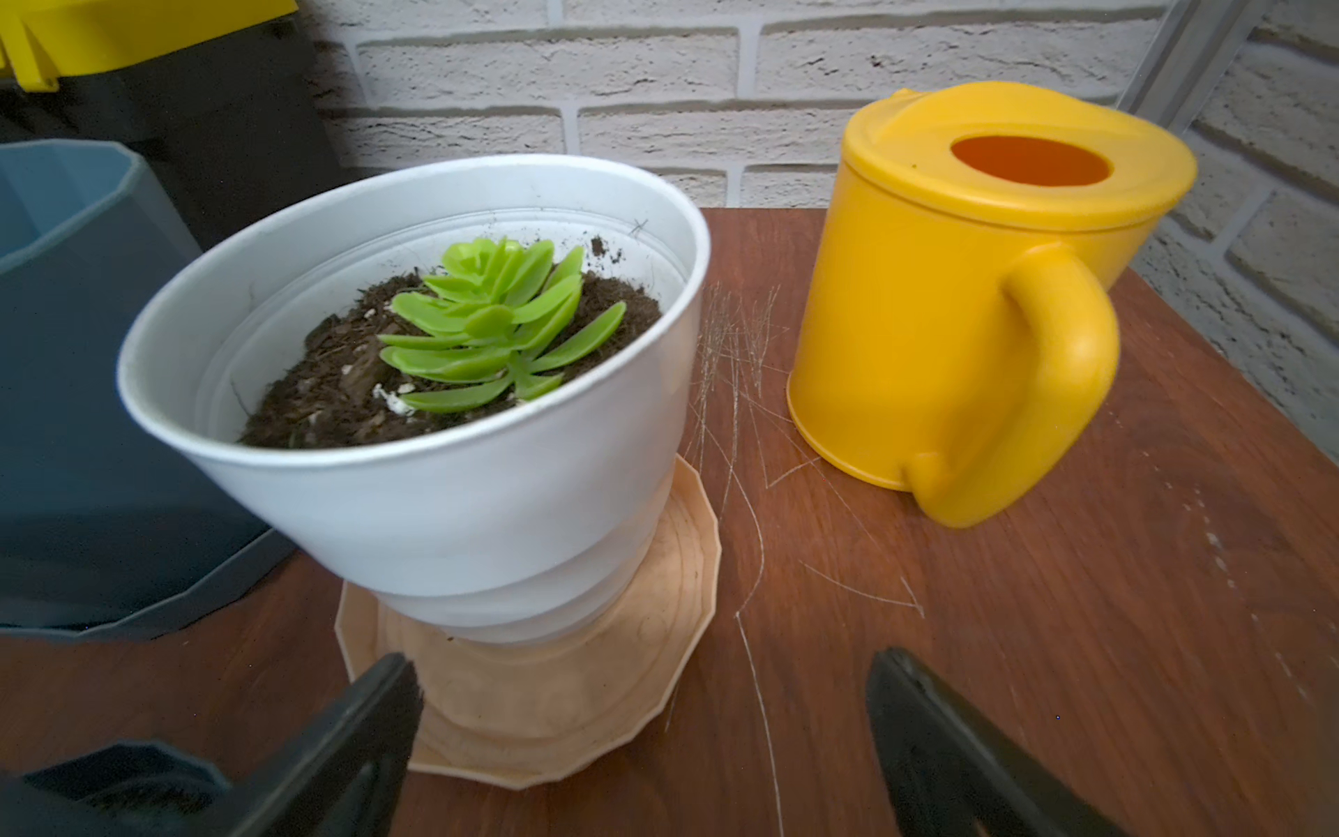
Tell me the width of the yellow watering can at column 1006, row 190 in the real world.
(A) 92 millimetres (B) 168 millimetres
(A)
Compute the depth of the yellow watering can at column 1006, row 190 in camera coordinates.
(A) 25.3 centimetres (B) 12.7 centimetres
(B)
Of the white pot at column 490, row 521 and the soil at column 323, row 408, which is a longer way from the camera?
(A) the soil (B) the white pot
(A)
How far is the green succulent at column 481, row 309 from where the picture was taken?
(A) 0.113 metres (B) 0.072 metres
(A)
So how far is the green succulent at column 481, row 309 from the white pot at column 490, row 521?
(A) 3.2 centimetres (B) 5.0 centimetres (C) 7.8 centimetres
(B)
